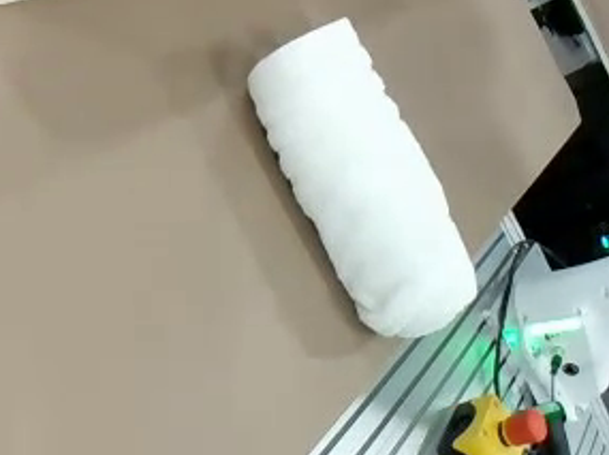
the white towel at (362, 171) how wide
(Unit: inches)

around 3.4 inches

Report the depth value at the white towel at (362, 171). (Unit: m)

around 0.483 meters

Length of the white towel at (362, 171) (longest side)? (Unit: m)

around 0.208 meters

